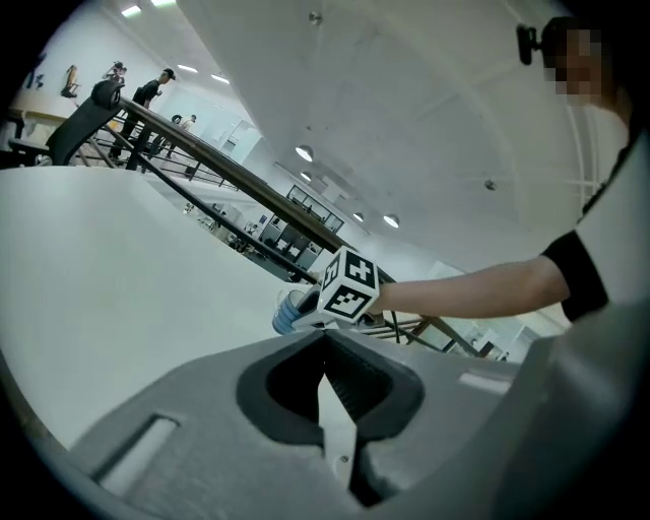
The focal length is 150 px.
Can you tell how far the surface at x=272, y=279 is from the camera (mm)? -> Approximately 581 millimetres
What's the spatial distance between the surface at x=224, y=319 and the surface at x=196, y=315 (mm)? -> Approximately 62 millimetres
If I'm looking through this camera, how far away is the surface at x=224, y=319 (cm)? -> Approximately 29.0 centimetres
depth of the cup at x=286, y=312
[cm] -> Approximately 33.1 centimetres
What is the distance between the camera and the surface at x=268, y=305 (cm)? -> Approximately 43.7 centimetres
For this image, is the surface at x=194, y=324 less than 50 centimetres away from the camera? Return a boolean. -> True
